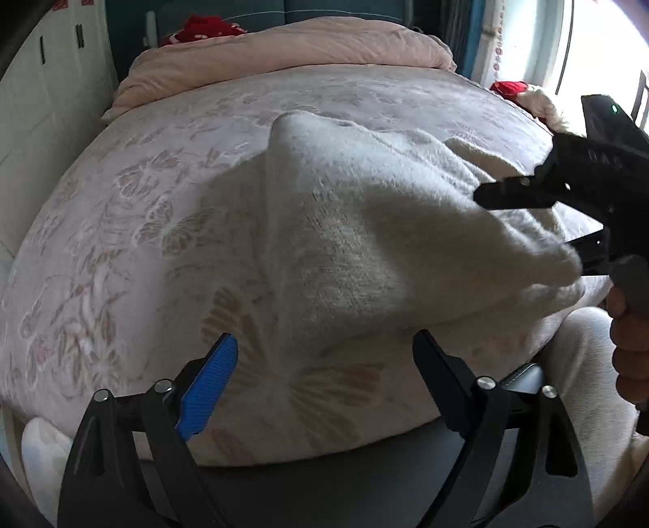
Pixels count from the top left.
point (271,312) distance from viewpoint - 7.1 in
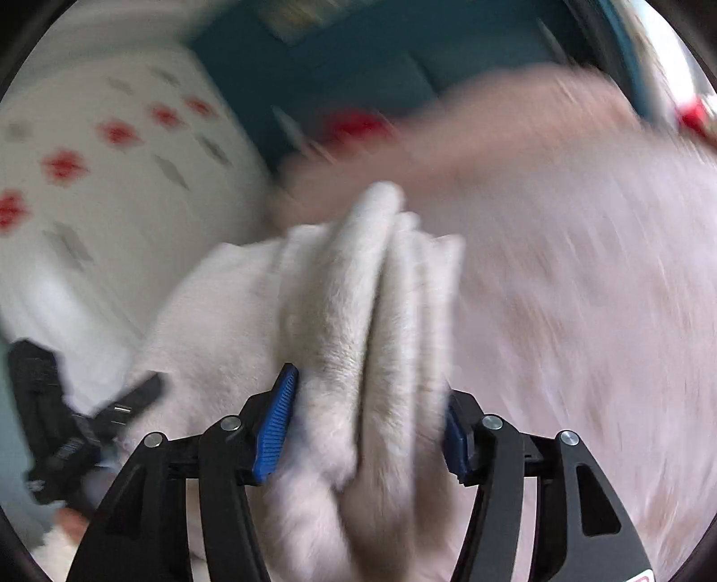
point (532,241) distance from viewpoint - 17.9 in
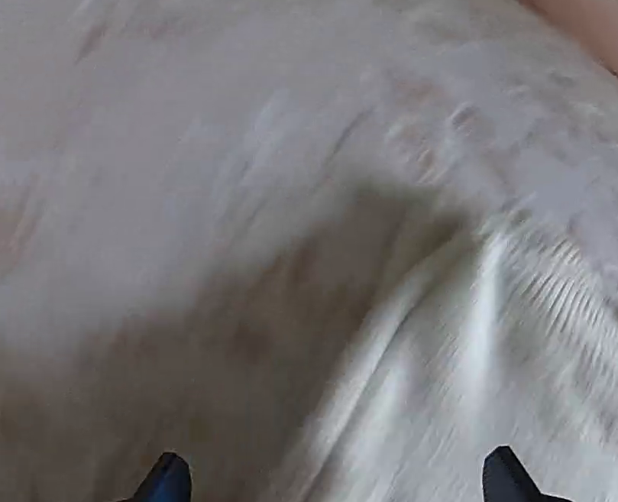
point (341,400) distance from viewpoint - 6.6 in
